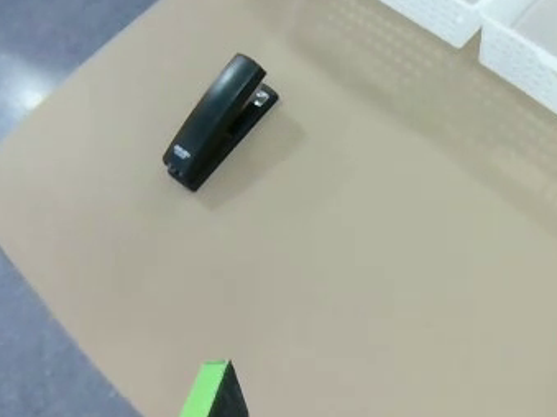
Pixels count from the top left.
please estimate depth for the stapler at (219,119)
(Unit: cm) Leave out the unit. 48.9
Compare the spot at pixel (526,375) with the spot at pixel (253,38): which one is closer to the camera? spot at pixel (526,375)
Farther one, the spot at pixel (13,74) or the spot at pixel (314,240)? spot at pixel (13,74)
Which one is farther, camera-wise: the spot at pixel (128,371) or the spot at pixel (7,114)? spot at pixel (7,114)
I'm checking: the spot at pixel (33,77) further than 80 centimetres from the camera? Yes.
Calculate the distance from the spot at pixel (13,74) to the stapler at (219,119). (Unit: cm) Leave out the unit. 157.9
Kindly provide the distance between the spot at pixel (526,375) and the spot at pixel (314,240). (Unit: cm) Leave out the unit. 20.3
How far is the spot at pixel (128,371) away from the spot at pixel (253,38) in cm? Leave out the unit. 33.6
